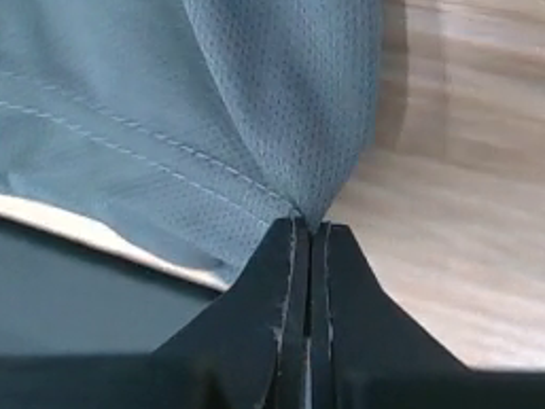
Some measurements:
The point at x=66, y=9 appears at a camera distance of 167 millimetres.
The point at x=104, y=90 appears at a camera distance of 170 millimetres.
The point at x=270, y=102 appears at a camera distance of 146 millimetres.
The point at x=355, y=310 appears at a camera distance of 101 millimetres.
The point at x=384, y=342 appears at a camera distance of 91 millimetres.
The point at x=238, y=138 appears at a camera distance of 157 millimetres.
